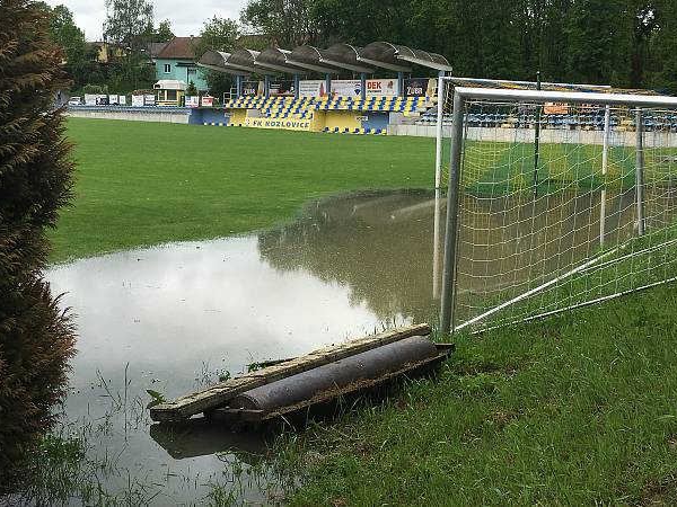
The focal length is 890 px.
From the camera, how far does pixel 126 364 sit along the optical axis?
6121 mm

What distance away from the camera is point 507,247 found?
10.6 meters

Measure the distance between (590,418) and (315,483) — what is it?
1.32 meters

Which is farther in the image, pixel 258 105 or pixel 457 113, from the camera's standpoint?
pixel 258 105

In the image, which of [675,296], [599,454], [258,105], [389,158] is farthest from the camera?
[258,105]

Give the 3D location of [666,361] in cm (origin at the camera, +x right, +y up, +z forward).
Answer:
(171, -56, 463)

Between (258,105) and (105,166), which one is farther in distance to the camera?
(258,105)

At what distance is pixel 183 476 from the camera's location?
4363 mm

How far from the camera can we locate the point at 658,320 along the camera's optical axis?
5371 mm

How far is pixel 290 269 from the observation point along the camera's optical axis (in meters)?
9.58

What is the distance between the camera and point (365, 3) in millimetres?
71687

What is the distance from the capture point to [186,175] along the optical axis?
798 inches

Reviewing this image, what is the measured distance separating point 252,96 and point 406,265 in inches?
2204

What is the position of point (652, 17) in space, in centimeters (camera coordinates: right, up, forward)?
(2355, 1772, 6662)

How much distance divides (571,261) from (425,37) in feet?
211

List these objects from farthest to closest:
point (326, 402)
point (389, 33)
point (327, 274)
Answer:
point (389, 33), point (327, 274), point (326, 402)

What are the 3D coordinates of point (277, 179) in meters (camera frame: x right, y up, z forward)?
(-1.39, 1.67, 20.14)

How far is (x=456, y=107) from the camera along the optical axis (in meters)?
6.14

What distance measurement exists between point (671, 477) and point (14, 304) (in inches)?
105

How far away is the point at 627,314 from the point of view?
5691mm

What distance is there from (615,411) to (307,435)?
161 cm

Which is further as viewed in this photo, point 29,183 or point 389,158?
point 389,158

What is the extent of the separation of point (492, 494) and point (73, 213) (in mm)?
10829
